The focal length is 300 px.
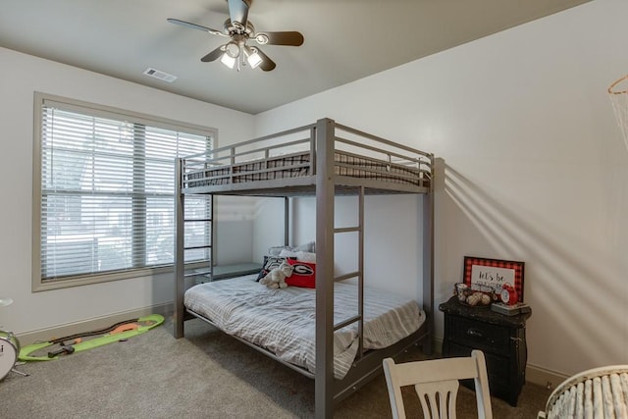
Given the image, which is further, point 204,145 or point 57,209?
point 204,145

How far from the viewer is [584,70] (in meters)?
2.04

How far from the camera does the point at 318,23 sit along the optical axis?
2262 millimetres

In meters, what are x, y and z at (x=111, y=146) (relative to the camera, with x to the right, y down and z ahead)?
(-2.20, -0.68, 3.28)

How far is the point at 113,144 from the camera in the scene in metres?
3.29

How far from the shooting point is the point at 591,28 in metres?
2.01

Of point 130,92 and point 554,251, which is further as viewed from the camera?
point 130,92

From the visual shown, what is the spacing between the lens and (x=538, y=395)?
2051 millimetres

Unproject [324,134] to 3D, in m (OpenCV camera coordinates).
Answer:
(0.06, -0.42, 1.68)

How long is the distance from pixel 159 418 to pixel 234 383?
0.52 meters

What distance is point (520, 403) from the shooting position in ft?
6.46

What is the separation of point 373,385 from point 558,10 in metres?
2.95

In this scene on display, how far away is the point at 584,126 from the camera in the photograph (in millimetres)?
2043

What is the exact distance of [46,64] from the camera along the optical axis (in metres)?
2.84

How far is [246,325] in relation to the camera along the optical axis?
224 cm

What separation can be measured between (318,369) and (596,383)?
1282 millimetres

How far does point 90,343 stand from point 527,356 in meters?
3.70

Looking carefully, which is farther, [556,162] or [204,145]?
[204,145]

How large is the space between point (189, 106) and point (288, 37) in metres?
2.28

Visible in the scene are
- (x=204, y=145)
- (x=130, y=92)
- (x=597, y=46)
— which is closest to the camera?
(x=597, y=46)

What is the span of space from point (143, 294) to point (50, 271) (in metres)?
0.90

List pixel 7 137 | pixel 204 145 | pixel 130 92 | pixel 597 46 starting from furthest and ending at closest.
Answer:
pixel 204 145 > pixel 130 92 > pixel 7 137 > pixel 597 46

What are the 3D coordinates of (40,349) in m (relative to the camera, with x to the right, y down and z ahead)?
(-2.44, 1.25, 2.69)
